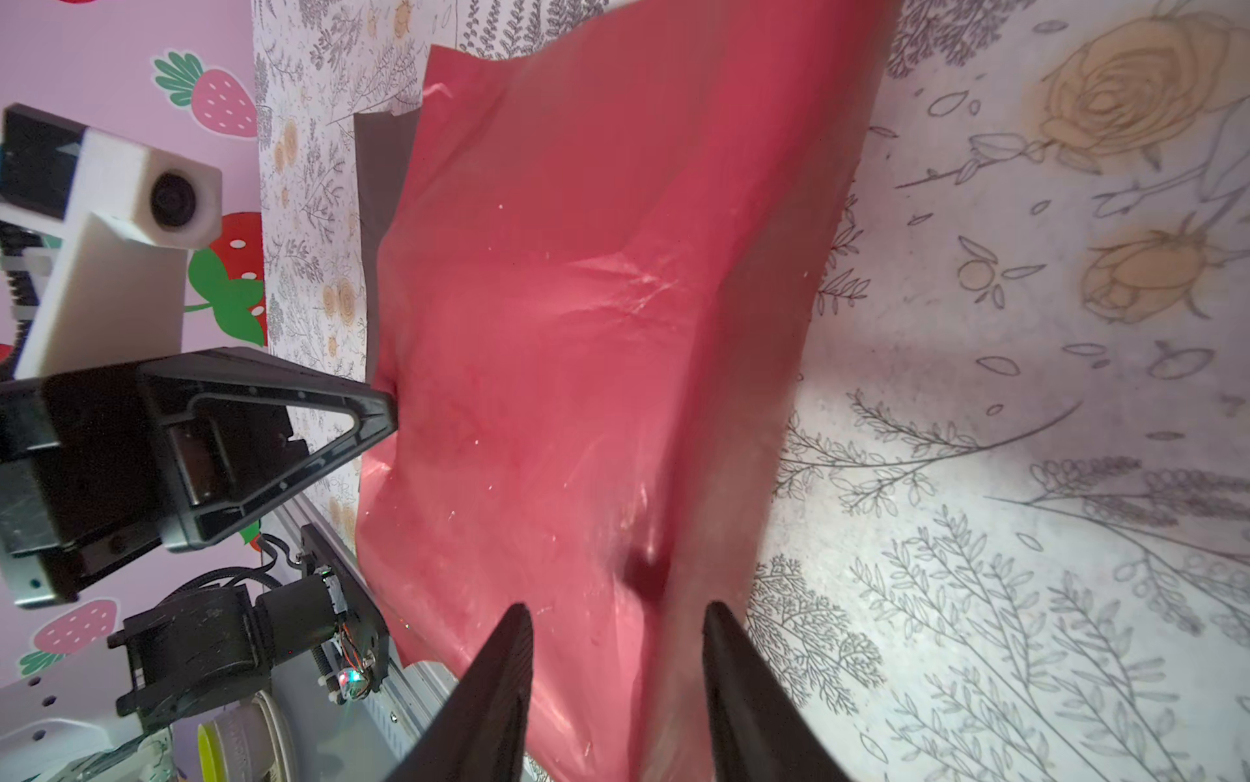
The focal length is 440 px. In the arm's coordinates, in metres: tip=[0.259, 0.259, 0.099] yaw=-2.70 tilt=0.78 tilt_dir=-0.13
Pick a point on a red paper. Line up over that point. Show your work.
Red paper: at (575, 339)
Where the gripper would land: (662, 593)
Gap right in the image ≈ -0.022 m
Gap up in the image ≈ 0.059 m
Image right, in the arm's axes = (cos(yaw), sin(yaw)) = (cos(-2.70), sin(-2.70)) = (-0.904, -0.427)
Image up, in the arm's axes = (-sin(yaw), cos(yaw)) = (0.427, -0.904)
Move = gap right * image right + gap up * image up = -0.022 * (-0.904, -0.427) + 0.059 * (0.427, -0.904) = (0.045, -0.044) m
Target = tip + move = (0.259, 0.259) + (0.045, -0.044) = (0.304, 0.215) m
Distance to move = sqrt(0.045^2 + (-0.044)^2) = 0.063 m
Lined up before the move (within 0.02 m)? 0.063 >= 0.02, so no
